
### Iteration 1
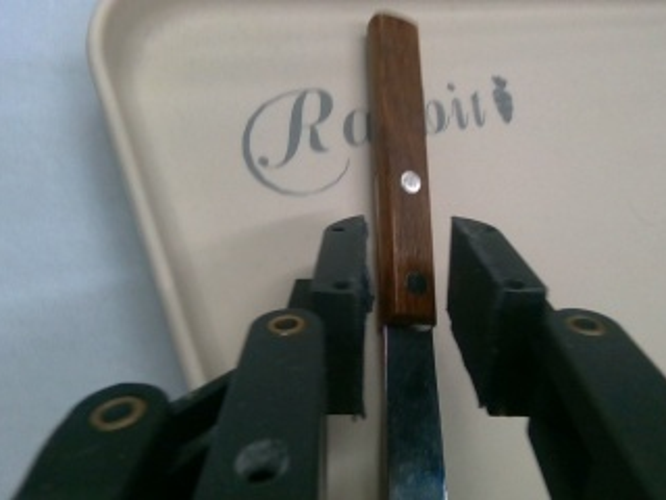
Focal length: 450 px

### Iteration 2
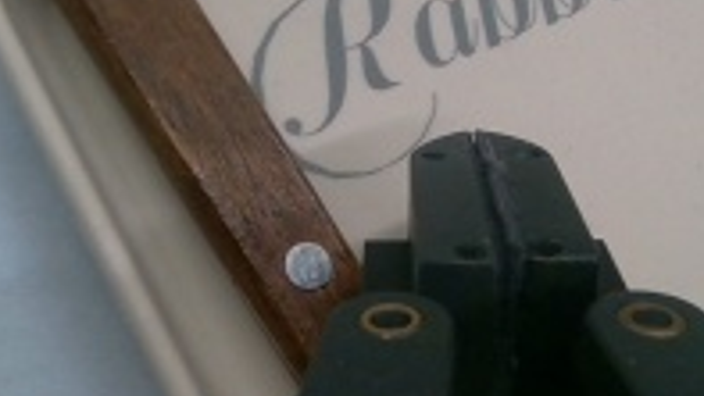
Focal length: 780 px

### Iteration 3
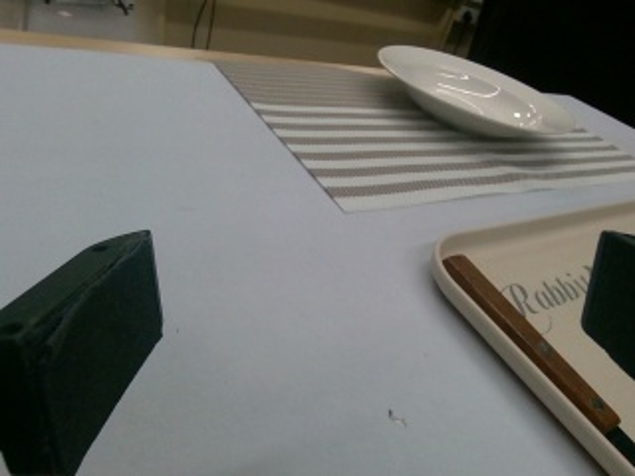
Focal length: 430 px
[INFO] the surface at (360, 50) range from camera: 178 cm
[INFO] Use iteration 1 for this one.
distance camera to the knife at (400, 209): 11 cm
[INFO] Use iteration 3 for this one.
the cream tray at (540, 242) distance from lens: 28 cm
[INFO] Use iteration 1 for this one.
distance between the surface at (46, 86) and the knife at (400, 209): 9 cm
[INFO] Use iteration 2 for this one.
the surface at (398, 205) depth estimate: 11 cm
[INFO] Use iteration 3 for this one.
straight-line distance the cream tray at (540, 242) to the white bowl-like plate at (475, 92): 29 cm
